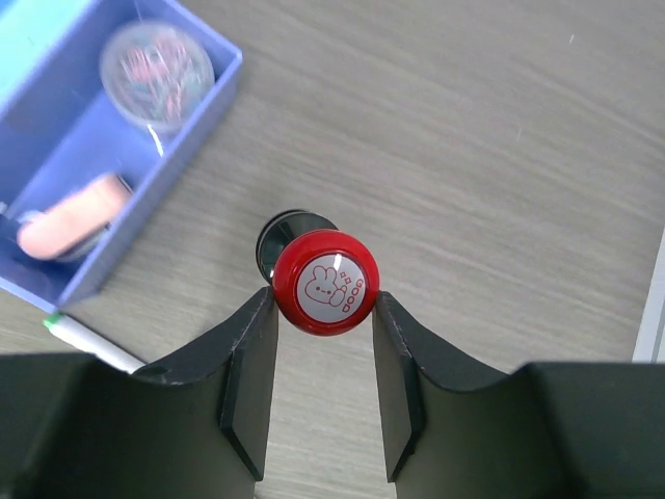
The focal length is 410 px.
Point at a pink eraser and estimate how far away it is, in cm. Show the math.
Pixel: (84, 212)
Edges: (62, 199), (87, 237)
Size in the image = sqrt((87 - 62)**2 + (237 - 199)**2) = 45 px
Physical size ~ 2.5 cm
Depth = focal length * physical size / size in the image = 410 * 2.5 / 45 = 22.8 cm
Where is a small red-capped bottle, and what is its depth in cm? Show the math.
Pixel: (322, 272)
Edges: (285, 316), (342, 232)
Size in the image = sqrt((342 - 285)**2 + (316 - 232)**2) = 102 px
Physical size ~ 3.3 cm
Depth = focal length * physical size / size in the image = 410 * 3.3 / 102 = 13.3 cm
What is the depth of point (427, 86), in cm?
33.0
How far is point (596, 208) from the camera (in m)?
0.367
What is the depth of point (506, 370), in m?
0.339
